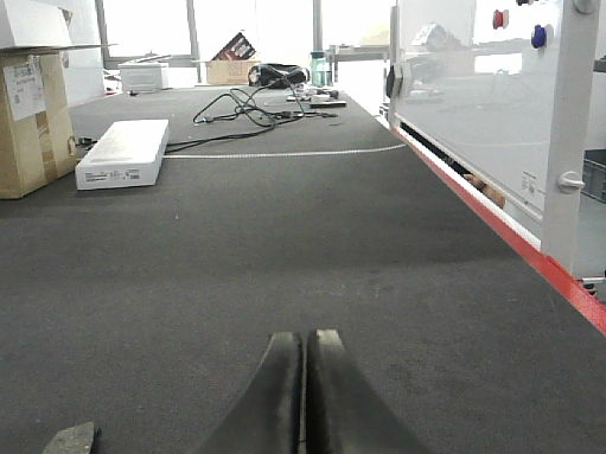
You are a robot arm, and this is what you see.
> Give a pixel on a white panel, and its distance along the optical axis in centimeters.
x=482, y=94, 100.7 centimetres
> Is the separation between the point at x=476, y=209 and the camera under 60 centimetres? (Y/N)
N
